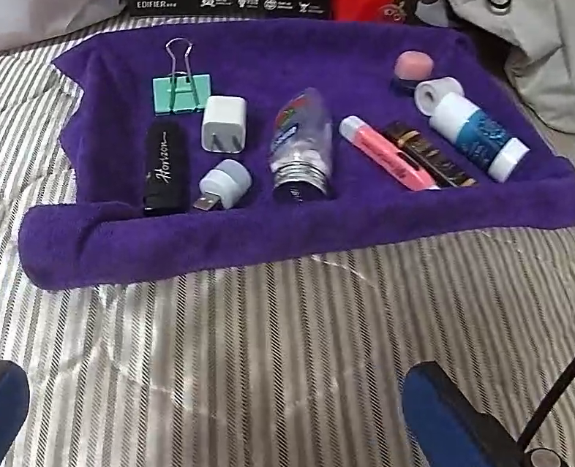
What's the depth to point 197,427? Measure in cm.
18.9
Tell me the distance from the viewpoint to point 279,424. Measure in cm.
19.7
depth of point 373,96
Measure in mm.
359
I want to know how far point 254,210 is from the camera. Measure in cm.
22.6
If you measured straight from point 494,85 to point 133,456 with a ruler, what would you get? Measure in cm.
38.4
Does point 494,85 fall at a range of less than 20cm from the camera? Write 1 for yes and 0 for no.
0
